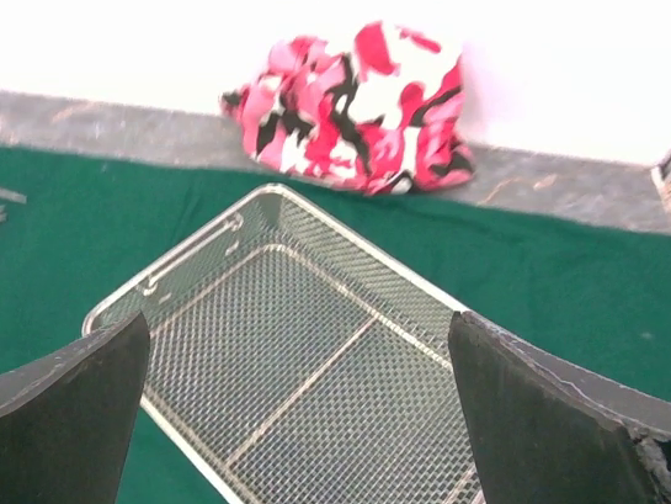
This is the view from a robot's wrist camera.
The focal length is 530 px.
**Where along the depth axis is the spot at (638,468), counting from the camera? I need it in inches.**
The depth is 3 in.

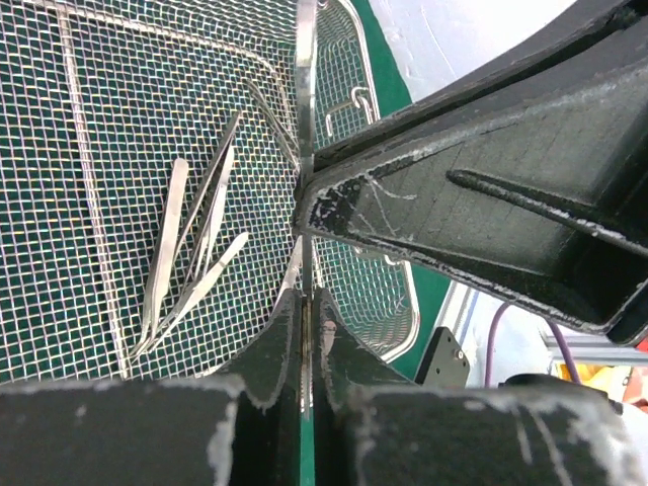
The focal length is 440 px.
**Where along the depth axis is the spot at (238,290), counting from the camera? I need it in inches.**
The depth is 11 in.

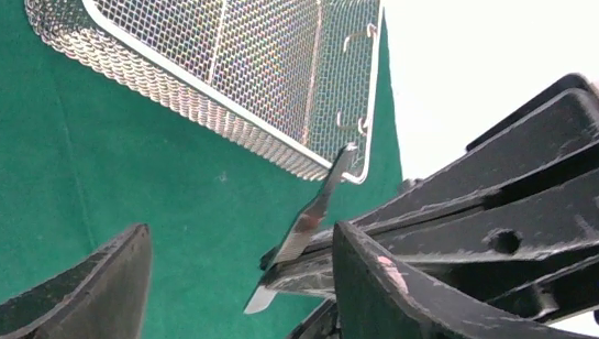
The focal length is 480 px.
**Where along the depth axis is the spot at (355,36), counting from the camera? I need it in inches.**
The depth is 22 in.

